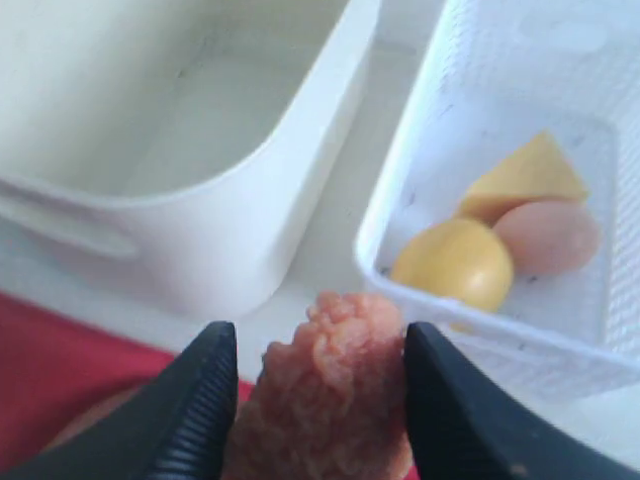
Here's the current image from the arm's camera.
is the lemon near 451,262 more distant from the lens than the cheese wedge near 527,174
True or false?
false
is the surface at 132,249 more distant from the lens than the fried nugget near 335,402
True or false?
true
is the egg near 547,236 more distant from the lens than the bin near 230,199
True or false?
true
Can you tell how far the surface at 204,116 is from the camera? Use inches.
around 14.4 in
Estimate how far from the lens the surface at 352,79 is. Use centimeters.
around 28.7 cm
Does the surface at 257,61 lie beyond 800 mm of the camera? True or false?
false
